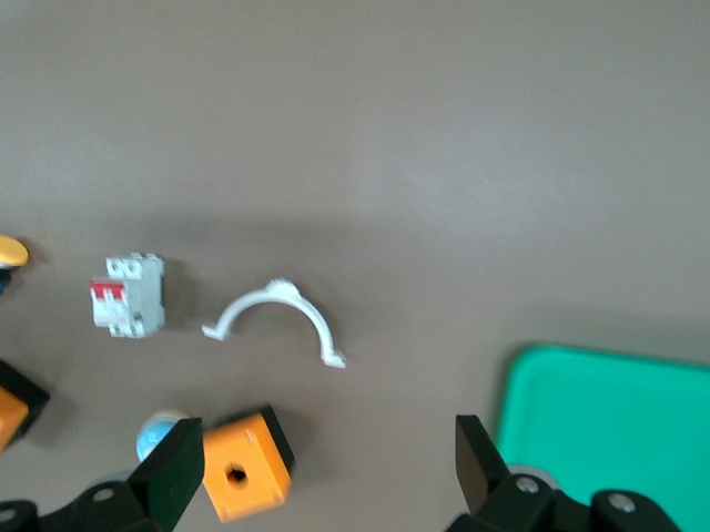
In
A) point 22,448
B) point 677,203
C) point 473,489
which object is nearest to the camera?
point 473,489

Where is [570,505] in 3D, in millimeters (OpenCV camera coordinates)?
(52, 58, 103)

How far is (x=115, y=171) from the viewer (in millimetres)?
451

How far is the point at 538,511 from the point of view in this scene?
9.4 centimetres

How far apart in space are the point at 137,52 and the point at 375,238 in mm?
307

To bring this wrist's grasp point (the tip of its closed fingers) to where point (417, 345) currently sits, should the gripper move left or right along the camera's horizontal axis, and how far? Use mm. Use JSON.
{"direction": "right", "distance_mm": 74}

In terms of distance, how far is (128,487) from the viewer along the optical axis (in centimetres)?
10.8

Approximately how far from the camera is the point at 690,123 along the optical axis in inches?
15.67

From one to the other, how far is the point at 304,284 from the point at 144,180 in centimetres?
20.1

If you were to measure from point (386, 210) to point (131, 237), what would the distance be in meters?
0.28

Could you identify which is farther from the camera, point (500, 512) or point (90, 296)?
point (90, 296)

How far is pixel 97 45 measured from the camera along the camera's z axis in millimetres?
433

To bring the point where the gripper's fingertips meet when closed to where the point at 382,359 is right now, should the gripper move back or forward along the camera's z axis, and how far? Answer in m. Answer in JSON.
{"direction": "forward", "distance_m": 0.293}

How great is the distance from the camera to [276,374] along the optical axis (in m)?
0.47

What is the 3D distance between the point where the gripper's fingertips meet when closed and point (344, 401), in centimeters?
31.6

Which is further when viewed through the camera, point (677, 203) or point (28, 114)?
point (28, 114)

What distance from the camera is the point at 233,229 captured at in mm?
450

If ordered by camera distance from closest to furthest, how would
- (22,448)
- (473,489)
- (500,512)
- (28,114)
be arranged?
(500,512)
(473,489)
(28,114)
(22,448)

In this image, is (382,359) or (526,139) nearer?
(526,139)

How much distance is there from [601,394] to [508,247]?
183mm

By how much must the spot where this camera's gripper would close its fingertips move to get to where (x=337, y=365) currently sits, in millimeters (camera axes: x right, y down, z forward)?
(-10, 44, 292)

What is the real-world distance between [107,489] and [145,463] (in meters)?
0.01

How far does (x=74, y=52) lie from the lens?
436 millimetres

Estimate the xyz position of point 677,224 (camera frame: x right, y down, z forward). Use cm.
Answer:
(31.0, -4.2, 41.2)

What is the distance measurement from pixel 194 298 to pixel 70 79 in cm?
26.0

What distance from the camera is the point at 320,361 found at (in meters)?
0.46

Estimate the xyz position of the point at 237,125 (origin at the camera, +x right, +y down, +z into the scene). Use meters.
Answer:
(-0.121, -0.144, 0.433)
